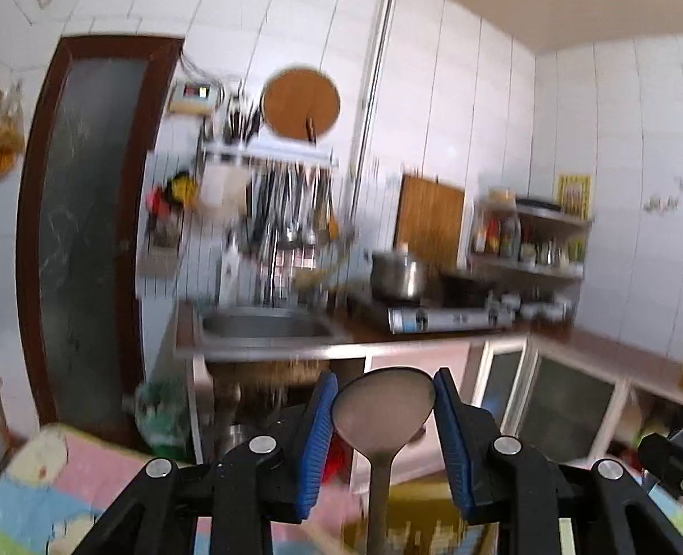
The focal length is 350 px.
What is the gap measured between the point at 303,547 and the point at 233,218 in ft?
4.172

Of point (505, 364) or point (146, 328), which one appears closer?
point (146, 328)

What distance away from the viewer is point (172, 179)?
1.146m

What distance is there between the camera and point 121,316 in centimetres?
130.0

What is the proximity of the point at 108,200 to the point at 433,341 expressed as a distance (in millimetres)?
1427

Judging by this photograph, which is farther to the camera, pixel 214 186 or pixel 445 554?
pixel 214 186

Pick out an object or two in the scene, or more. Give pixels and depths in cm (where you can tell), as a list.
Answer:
- brown door [83, 228]
- sink [265, 324]: 122.3 cm
- metal spoon [384, 407]: 11.4 cm

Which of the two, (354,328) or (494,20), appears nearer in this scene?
(354,328)

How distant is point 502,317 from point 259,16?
1.832 m

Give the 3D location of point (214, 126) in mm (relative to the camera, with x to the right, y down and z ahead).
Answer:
(-536, -620, 1292)

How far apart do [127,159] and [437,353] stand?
1511 millimetres

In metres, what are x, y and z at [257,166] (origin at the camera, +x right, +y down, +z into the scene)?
(-0.352, -0.456, 1.373)

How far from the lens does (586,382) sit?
120.9cm

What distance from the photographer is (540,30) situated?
1668 mm

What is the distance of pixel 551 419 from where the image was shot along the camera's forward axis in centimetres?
136.4

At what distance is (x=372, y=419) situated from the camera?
0.111 meters

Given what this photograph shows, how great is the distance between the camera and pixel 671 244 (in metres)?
1.234

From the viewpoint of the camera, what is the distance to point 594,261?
5.560ft
